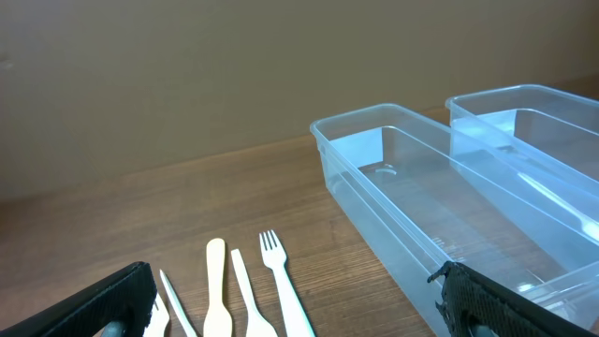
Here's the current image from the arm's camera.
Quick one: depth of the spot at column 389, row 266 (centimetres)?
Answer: Depth: 29.8 centimetres.
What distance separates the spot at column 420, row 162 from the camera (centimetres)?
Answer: Looks like 41.5 centimetres.
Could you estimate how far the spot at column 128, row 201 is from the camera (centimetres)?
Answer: The spot at column 128, row 201 sits about 51.7 centimetres away.
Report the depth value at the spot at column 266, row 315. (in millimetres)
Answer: About 286 millimetres from the camera.
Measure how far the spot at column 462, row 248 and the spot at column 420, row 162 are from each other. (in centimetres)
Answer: Estimated: 13.6 centimetres.
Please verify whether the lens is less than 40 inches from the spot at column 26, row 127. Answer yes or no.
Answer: Yes.
